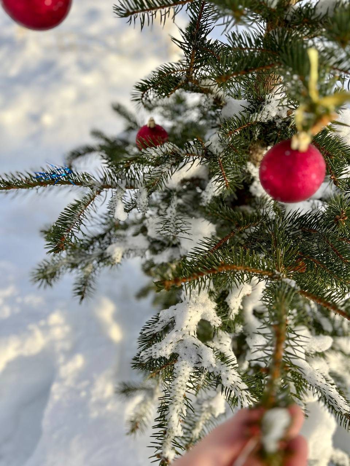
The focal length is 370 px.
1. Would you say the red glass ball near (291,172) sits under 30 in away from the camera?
yes
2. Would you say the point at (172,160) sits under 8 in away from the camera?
no
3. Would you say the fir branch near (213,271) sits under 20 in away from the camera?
yes
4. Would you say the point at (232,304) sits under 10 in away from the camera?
no
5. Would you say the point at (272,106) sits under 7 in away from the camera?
no
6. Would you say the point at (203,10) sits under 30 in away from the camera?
yes
